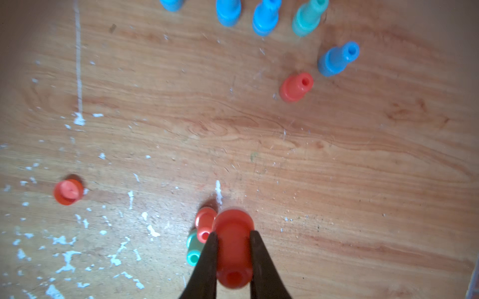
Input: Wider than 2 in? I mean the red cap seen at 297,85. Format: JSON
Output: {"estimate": false}
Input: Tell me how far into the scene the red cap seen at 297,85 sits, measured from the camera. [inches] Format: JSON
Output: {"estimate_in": 6.5}
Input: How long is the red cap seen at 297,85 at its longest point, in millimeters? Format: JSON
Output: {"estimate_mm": 36}
